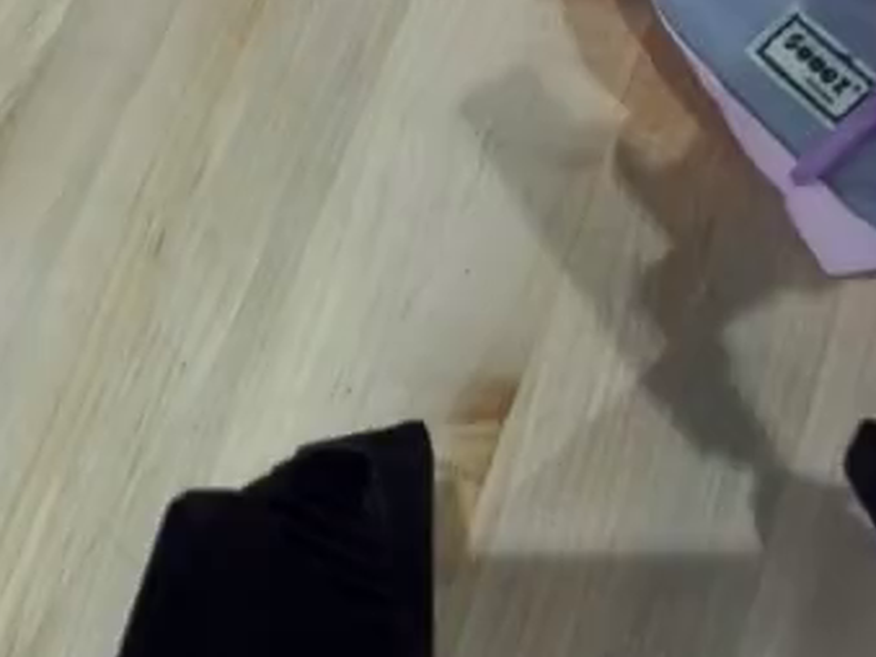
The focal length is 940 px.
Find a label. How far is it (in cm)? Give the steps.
Pixel: (815, 71)
Edges: (769, 28), (856, 105)
Apparent size = sqrt((856 - 769)^2 + (105 - 28)^2) = 116 px
Actual size ≈ 3.5 cm
Distance from the camera = focal length * actual size / apparent size = 940 * 3.5 / 116 = 28.4 cm
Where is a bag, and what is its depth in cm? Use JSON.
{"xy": [861, 45], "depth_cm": 26.5}
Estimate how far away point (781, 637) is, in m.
0.290
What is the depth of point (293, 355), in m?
0.334
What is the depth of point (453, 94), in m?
0.352
